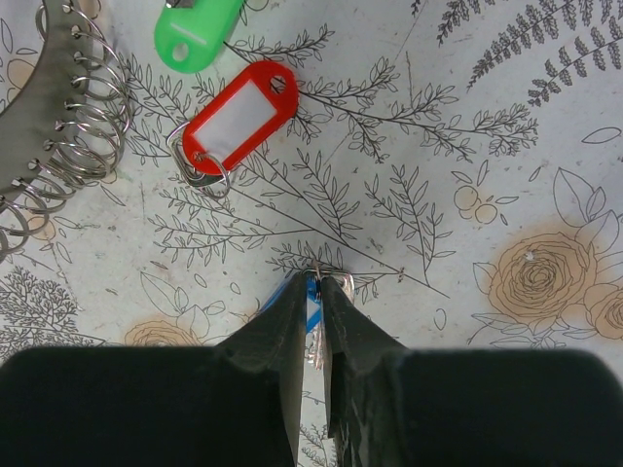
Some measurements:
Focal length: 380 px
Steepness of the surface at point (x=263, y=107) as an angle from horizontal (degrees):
3 degrees
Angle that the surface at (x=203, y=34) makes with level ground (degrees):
5 degrees
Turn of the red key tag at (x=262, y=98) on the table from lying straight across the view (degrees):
40 degrees
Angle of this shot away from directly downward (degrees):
22 degrees
